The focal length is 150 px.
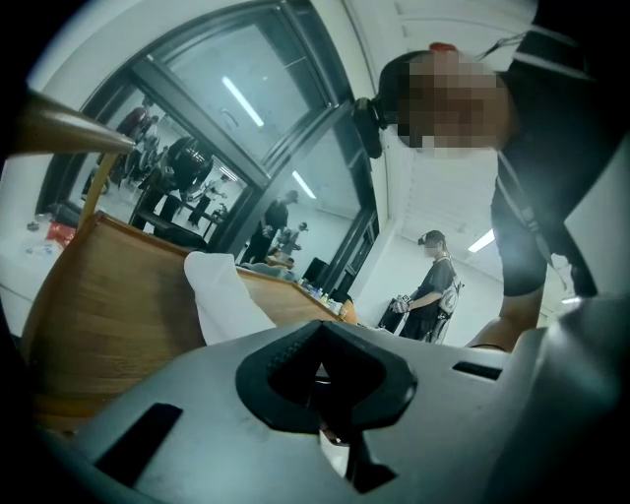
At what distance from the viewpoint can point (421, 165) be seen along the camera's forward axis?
73.40 inches

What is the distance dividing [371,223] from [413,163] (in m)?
1.23

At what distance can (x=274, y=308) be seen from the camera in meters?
0.33

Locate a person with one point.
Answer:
(433, 286)

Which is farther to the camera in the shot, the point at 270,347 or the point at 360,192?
the point at 360,192

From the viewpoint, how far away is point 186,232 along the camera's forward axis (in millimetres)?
690

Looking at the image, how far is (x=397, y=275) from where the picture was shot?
3.43 m

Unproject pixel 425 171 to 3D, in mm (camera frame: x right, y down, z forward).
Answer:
(1721, -1254, 1906)

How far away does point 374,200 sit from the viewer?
212.9 cm

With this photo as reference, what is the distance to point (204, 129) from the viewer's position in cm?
41.3

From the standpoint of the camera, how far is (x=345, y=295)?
2476 mm

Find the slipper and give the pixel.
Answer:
(221, 301)

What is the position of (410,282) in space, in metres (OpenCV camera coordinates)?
(2.277, 0.786, 3.255)

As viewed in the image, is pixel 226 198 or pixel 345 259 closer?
pixel 226 198

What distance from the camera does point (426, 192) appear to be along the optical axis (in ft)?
7.37

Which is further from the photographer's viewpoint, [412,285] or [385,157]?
[412,285]

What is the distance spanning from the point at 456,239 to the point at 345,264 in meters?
2.81

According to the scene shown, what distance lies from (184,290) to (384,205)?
2.90 meters

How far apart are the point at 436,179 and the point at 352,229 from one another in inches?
64.64
